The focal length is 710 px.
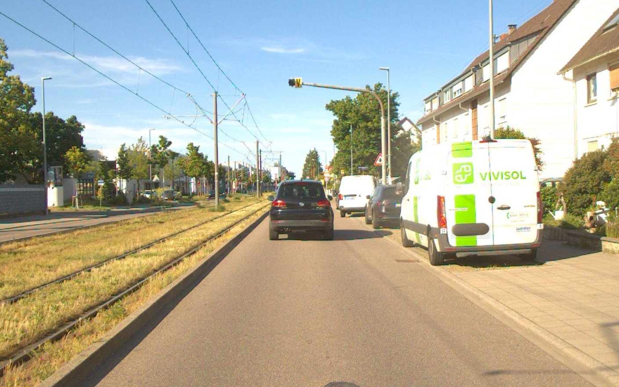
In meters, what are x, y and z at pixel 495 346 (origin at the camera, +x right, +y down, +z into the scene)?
(1.83, 1.43, 6.93)

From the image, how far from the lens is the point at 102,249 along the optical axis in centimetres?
1801

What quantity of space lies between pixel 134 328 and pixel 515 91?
1386 inches

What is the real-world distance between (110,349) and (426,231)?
30.0 ft

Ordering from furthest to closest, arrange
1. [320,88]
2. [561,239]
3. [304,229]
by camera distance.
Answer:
1. [320,88]
2. [304,229]
3. [561,239]

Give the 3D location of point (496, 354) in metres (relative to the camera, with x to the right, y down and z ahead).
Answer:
(1.76, 1.45, 6.67)

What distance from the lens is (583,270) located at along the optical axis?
11.5 meters

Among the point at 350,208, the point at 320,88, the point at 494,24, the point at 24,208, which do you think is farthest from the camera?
the point at 24,208

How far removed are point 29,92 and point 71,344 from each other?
200 feet

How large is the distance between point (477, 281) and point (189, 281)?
4.54 meters

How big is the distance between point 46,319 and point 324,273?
5.24 m

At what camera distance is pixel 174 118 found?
1764 inches

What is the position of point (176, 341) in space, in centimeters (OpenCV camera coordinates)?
(-133, 141, 711)

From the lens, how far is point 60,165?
213ft

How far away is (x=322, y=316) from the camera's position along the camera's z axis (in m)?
8.46

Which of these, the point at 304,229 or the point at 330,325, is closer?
the point at 330,325

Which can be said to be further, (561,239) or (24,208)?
(24,208)

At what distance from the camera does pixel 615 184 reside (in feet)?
61.0

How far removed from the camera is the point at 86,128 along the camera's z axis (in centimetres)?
7554

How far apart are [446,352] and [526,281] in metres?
4.65

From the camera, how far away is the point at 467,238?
12874 mm

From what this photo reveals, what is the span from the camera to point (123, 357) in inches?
255

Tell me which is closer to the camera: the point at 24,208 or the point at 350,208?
the point at 350,208
